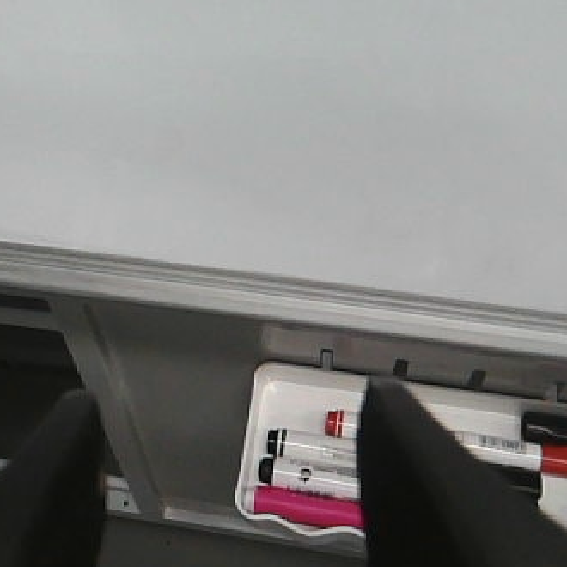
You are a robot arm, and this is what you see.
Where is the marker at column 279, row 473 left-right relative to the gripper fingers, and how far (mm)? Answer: 28 millimetres to the right.
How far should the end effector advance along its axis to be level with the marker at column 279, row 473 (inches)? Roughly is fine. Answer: 11 inches.
